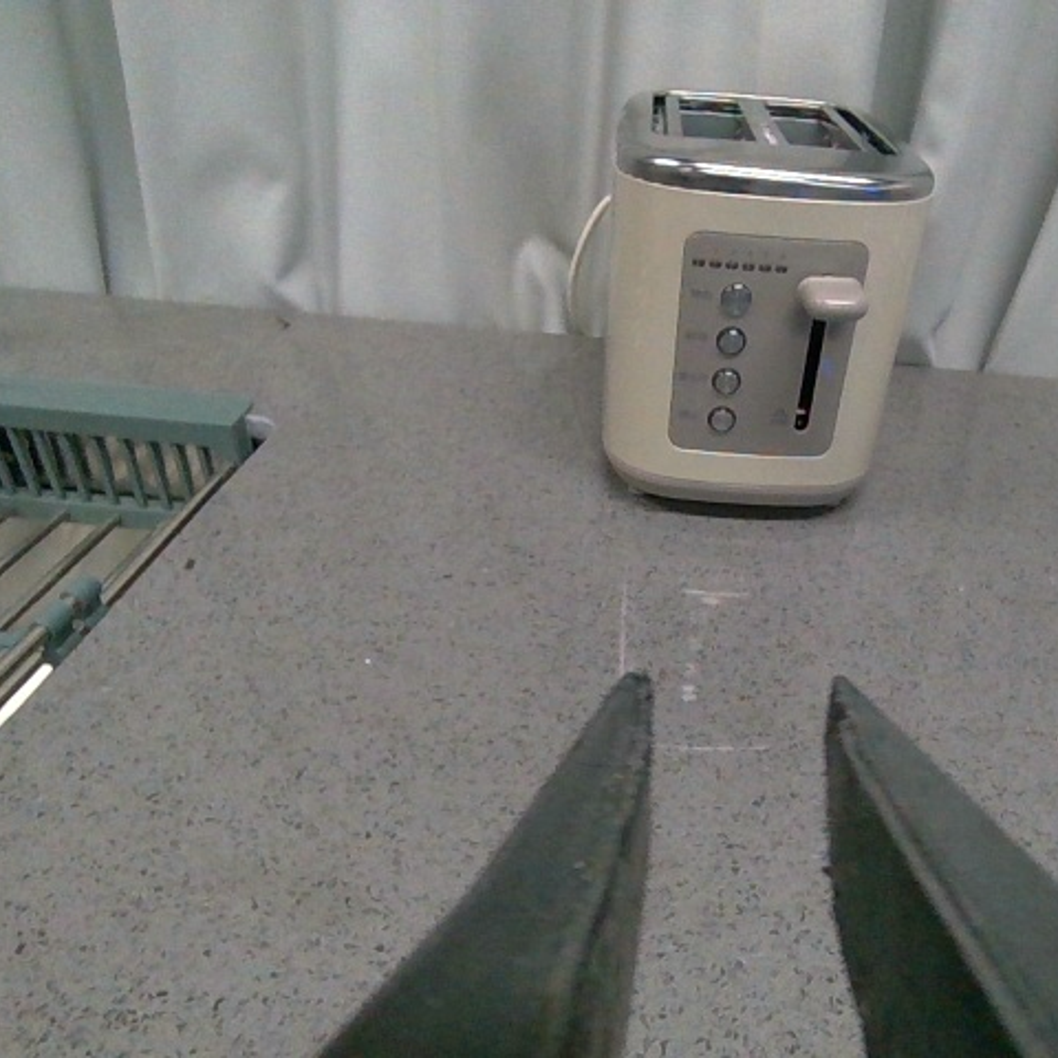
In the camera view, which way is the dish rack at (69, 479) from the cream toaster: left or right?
left
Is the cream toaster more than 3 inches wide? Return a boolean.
true
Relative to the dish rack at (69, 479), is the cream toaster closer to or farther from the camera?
closer
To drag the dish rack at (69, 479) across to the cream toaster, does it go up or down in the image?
up
